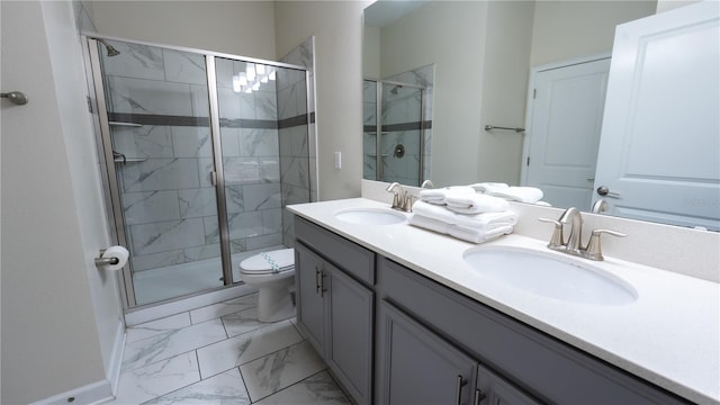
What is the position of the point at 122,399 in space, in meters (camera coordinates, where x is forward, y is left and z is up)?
(1.40, 1.13, -0.94)

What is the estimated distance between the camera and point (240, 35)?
2.82m

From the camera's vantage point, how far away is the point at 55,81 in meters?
1.16

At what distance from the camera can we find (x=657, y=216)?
2.86ft

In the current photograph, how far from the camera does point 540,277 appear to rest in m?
0.98

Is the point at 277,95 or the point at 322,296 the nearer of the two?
the point at 322,296

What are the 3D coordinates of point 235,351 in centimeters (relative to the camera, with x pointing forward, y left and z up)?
(174, 73, -88)

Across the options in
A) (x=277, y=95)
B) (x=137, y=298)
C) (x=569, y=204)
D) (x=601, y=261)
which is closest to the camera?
(x=601, y=261)

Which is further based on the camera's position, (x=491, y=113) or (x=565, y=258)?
(x=491, y=113)

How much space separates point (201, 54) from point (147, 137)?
2.91 ft

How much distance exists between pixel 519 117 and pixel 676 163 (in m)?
0.49

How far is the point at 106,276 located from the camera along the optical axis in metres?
1.64

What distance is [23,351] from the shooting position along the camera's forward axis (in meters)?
1.21

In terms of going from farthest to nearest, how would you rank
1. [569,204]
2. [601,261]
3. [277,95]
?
[277,95] → [569,204] → [601,261]

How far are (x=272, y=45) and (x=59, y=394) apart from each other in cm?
299

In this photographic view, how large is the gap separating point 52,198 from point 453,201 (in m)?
1.61

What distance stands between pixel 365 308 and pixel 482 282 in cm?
53

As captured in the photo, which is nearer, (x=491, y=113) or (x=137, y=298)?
(x=491, y=113)

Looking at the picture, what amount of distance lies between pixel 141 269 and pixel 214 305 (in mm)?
759

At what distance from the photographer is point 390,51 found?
173 centimetres

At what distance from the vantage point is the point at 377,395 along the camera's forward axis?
1130mm

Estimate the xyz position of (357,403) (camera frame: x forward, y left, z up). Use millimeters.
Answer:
(1279, 12, -869)

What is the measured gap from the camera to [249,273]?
6.46 feet
